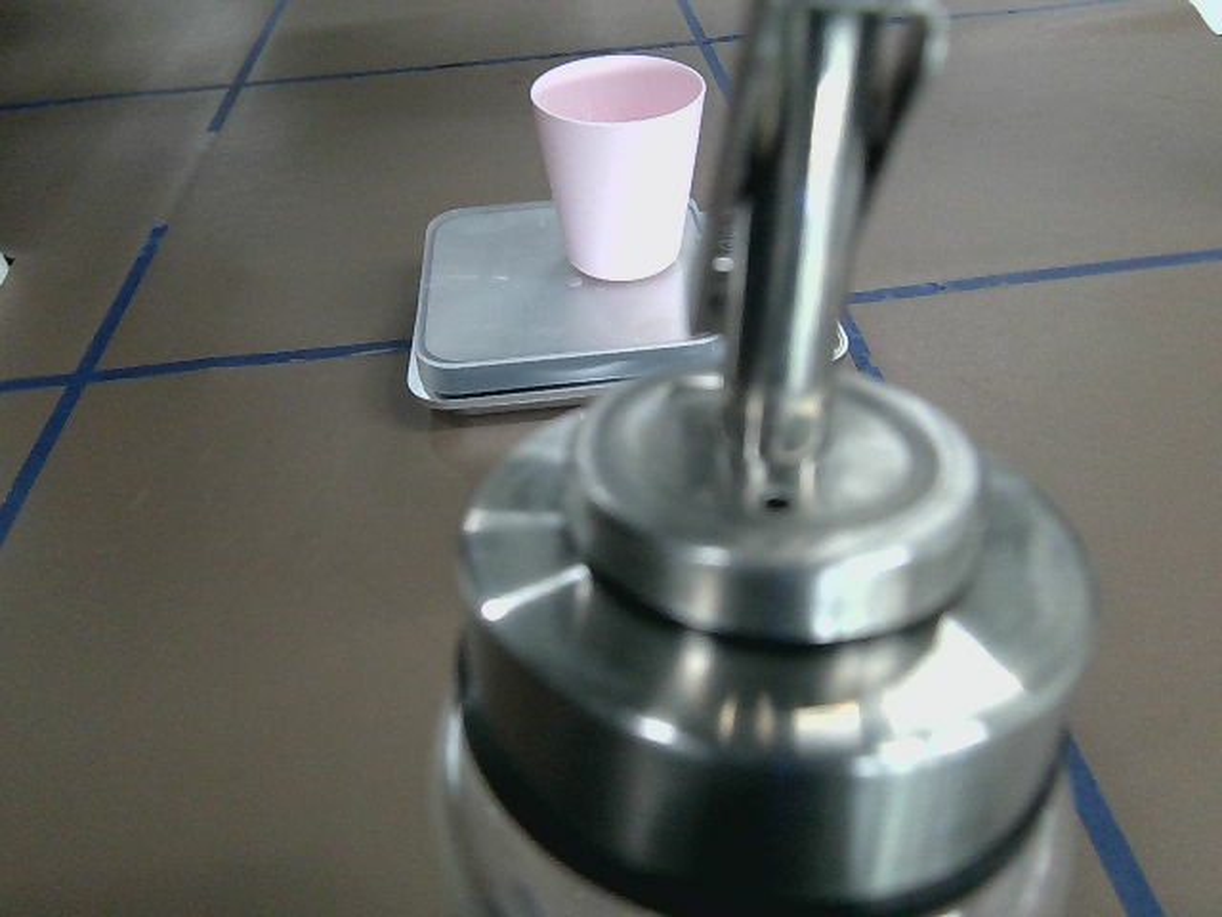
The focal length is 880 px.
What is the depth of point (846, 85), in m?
0.130
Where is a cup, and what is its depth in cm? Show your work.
Position in the image: (625, 96)
Edge pixels: (617, 56), (617, 279)
Span in pixels = 279 − 56 = 223 px
Actual span ≈ 10.4 cm
Depth = focal length × actual span ÷ span in pixels = 880 × 10.4 ÷ 223 = 41.0 cm
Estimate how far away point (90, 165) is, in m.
0.652
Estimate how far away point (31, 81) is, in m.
0.793
